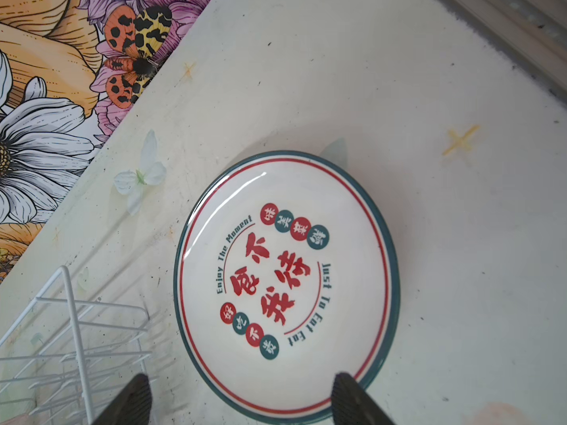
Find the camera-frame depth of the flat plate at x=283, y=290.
I'd estimate 222 mm.
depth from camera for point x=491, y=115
It's 201 mm away.
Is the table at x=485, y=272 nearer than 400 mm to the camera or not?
yes
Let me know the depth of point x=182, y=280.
253 mm or so.
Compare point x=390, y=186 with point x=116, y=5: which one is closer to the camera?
Should be point x=390, y=186.
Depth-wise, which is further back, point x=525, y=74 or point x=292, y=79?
My answer is point x=292, y=79.
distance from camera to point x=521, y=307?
Somewhere near 174 mm.
